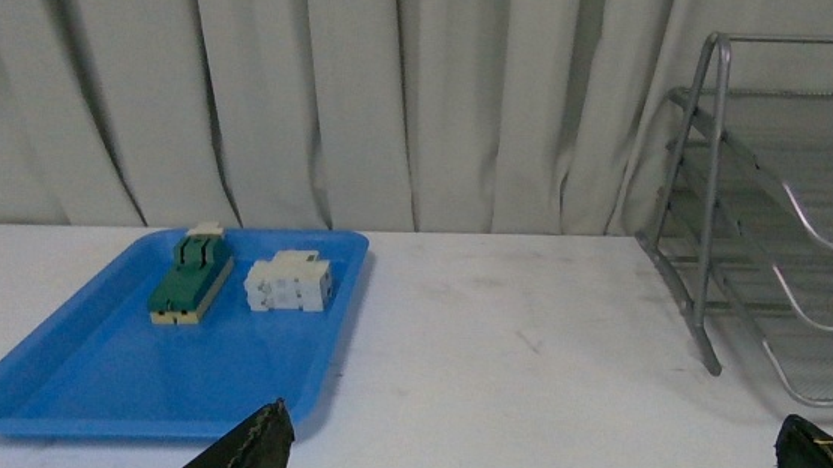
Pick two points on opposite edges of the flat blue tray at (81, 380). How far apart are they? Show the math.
True size ≈ 26.6 cm
Edge pixels: (30, 335), (341, 335)
Apparent size = 341 − 30 = 311 px
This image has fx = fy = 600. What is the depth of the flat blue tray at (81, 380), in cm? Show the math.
Distance = focal length × true size / apparent size = 600 × 26.6 / 311 = 51.3 cm
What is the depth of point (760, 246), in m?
0.476
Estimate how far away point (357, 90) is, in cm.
64.0
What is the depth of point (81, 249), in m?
0.702
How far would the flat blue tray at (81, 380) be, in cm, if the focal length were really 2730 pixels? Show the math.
Distance = focal length × true size / apparent size = 2730 × 26.6 / 311 = 233.5 cm
